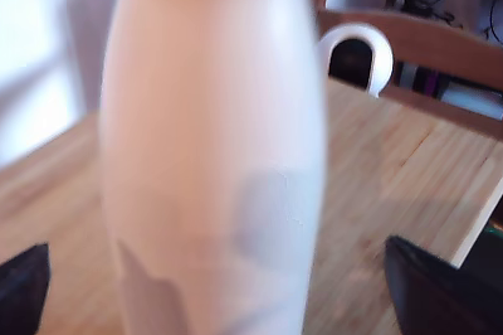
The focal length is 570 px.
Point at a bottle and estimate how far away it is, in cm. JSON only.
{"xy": [214, 153], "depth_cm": 14.0}
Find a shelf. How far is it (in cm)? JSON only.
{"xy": [414, 165], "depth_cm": 38.8}
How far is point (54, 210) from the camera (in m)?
0.37
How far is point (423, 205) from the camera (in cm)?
35.9
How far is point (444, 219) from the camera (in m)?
0.35
